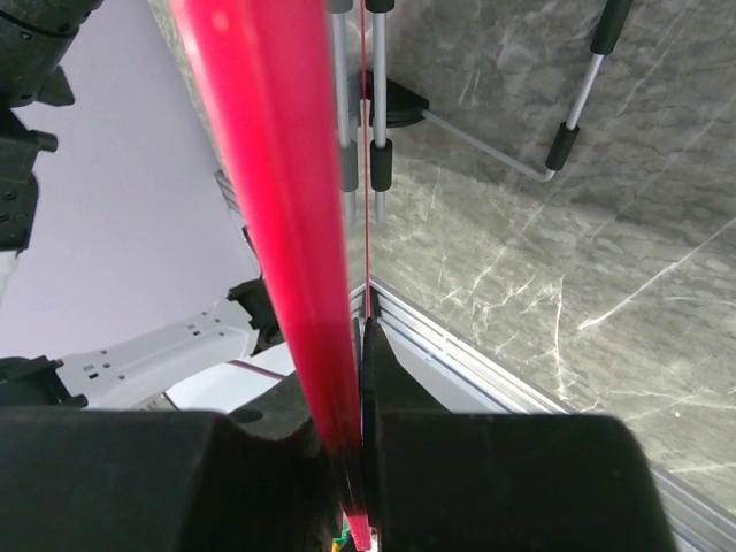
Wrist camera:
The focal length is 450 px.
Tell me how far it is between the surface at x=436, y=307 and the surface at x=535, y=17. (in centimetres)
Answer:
30.0 centimetres
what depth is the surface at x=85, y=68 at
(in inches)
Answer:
22.5 inches
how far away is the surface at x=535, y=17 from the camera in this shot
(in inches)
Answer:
8.8 inches
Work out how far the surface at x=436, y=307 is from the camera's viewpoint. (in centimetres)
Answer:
47.4 centimetres
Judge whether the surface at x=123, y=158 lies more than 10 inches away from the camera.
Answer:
yes
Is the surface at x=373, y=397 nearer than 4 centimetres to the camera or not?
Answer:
no
